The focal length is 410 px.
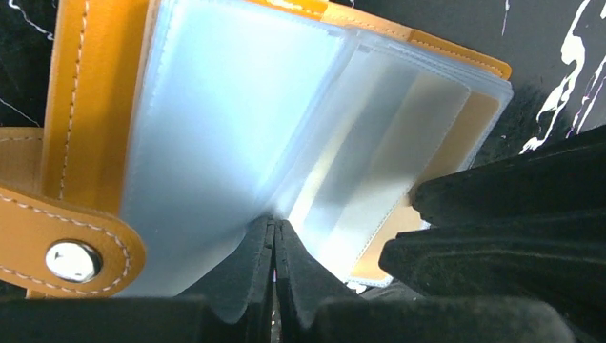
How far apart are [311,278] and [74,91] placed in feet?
0.197

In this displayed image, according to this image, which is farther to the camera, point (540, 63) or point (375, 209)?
point (540, 63)

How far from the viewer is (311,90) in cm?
11.7

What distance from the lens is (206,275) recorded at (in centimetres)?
8.9

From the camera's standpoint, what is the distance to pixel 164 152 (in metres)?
0.093

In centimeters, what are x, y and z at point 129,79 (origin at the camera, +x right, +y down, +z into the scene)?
(-3.4, -1.8, 7.9)

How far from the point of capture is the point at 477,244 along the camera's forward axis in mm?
108

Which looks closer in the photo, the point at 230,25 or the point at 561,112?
the point at 230,25

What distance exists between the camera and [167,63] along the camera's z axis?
0.080 m

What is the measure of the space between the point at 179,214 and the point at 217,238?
0.022m

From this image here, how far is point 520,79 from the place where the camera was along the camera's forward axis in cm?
18.8

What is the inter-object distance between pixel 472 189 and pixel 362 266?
55 millimetres

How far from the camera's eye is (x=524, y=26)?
0.167 metres

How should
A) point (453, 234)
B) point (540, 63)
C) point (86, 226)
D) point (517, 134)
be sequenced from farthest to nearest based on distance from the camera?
point (517, 134) → point (540, 63) → point (453, 234) → point (86, 226)

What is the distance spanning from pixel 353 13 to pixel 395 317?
9.6cm

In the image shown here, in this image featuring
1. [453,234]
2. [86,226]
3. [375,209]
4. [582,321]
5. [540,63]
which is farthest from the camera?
[540,63]

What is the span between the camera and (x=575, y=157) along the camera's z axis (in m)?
0.118

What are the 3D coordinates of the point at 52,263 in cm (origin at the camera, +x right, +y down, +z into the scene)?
(-4.4, 1.6, 7.0)

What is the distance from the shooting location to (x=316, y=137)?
0.429ft

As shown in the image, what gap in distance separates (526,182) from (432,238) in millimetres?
37

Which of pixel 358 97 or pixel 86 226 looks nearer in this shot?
pixel 86 226

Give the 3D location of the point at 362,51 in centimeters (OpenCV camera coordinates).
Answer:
(1.7, -3.4, 12.0)

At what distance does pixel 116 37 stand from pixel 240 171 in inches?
2.06
